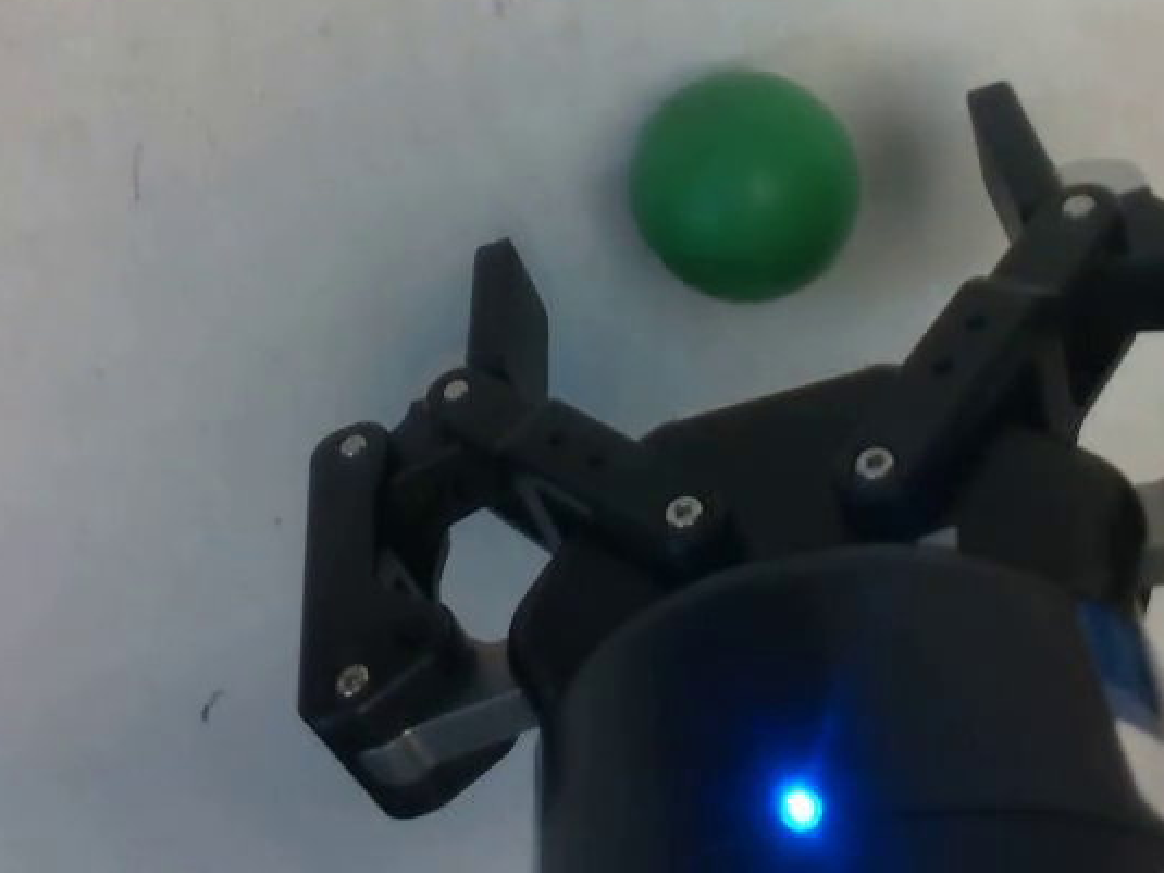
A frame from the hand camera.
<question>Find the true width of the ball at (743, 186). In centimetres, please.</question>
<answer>around 4.4 centimetres</answer>
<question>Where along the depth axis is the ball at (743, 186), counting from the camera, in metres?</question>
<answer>around 0.238 metres</answer>
